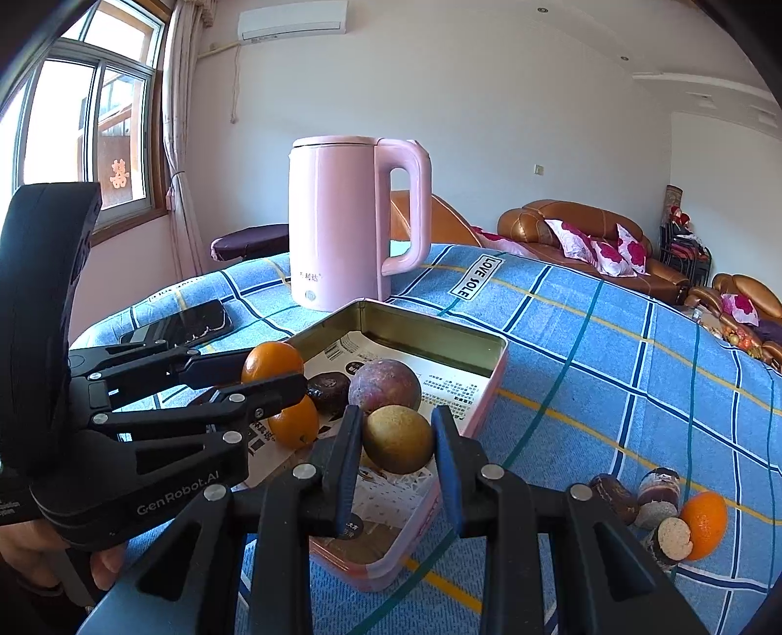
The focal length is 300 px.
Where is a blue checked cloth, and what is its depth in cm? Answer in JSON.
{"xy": [604, 389], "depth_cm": 22.8}
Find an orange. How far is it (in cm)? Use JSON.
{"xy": [294, 428], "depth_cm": 17.2}
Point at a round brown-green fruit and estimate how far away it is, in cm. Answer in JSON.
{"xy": [397, 437], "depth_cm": 10.1}
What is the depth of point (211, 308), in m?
0.34
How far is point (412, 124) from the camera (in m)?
1.83
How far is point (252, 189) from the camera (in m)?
1.82
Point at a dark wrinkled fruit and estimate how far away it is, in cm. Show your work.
Position in the image: (327, 389)
Endpoints: (328, 372), (328, 414)
Apparent span = 414 - 372 = 42 px
Physical span: about 3.1 cm
Depth = focal length * physical span / apparent span = 300 * 3.1 / 42 = 22.1 cm
